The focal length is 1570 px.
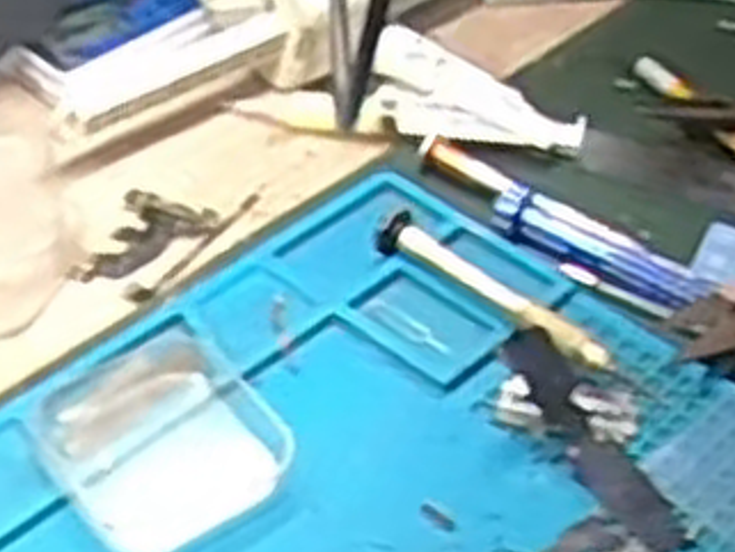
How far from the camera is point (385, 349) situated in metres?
0.505

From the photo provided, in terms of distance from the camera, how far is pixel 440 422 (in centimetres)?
48.3

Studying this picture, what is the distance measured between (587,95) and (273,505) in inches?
9.35

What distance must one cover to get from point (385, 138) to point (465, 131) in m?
0.030

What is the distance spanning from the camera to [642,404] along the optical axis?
48.8 cm

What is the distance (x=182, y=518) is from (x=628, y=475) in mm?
132

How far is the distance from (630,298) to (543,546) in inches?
4.44

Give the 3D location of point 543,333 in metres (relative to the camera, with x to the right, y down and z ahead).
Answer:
(0.055, 0.018, 0.493)

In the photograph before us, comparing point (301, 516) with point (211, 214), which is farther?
point (211, 214)

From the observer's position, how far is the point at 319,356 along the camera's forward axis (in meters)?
0.500

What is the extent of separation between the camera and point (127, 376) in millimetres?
483

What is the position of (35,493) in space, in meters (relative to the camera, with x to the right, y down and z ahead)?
(-0.094, 0.062, 0.445)

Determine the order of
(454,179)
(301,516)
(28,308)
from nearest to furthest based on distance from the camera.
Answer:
1. (301,516)
2. (28,308)
3. (454,179)

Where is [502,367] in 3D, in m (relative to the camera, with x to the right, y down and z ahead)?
(0.042, 0.028, 0.484)

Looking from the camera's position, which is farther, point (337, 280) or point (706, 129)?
point (706, 129)

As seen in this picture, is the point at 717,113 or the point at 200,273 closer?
the point at 200,273

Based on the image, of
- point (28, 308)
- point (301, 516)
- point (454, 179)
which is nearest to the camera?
point (301, 516)

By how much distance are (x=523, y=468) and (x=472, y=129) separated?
160 mm

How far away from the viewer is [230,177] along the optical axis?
22.63 inches

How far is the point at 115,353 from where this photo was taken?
1.608 ft

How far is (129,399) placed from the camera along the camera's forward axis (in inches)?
18.83

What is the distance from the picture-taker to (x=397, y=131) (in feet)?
1.941

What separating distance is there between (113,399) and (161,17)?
0.211 m
